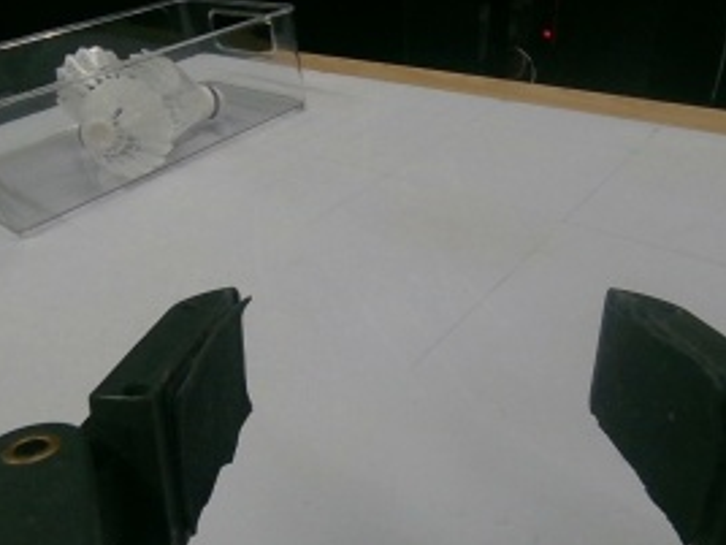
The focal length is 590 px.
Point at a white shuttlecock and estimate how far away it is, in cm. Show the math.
Pixel: (123, 117)
Opposite edges: (103, 81), (148, 171)
Span in pixels = √((148 − 103)² + (171 − 81)²) = 101 px
Physical span ≈ 6.3 cm
Distance from the camera = focal length × physical span / span in pixels = 590 × 6.3 / 101 = 36.8 cm
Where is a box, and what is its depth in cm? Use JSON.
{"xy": [33, 117], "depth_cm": 32.8}
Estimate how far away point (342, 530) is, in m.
0.181
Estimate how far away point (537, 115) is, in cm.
42.8
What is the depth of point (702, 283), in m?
0.259
